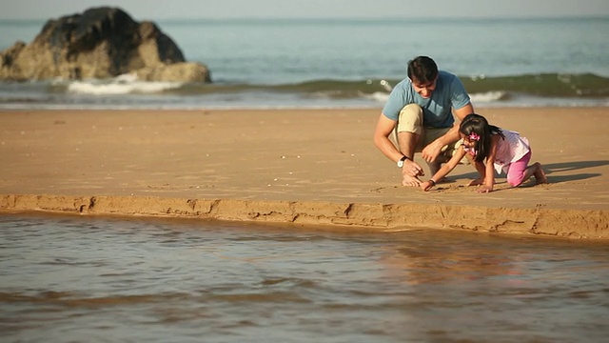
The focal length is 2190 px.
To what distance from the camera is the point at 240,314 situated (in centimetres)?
1094

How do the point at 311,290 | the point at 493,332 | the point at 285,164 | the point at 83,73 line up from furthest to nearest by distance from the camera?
the point at 83,73 → the point at 285,164 → the point at 311,290 → the point at 493,332

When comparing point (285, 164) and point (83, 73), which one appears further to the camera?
point (83, 73)

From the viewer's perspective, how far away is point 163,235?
49.2 feet

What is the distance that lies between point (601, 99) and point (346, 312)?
39.3 metres

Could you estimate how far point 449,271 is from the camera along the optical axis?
12.7m

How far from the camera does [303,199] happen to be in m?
16.1

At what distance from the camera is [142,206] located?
54.5ft

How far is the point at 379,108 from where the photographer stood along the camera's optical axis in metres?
40.4

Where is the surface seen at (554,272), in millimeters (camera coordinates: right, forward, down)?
(1434, 12562, 577)

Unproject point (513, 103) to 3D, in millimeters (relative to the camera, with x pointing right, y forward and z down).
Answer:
(4491, 47031, -1463)

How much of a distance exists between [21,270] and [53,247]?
4.29 feet

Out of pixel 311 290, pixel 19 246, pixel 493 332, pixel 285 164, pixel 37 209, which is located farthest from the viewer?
pixel 285 164

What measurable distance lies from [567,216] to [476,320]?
162 inches

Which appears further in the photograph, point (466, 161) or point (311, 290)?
point (466, 161)

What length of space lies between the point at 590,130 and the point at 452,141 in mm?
10395

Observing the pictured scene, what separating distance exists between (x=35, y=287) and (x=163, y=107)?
108 feet

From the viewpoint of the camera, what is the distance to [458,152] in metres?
16.5

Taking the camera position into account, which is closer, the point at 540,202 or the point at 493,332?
the point at 493,332

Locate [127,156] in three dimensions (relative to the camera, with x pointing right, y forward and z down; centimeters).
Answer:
(-186, 2297, -15)

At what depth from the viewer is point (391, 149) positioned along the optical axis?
56.4ft

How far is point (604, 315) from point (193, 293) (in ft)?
7.65

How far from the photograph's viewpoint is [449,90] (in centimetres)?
1714
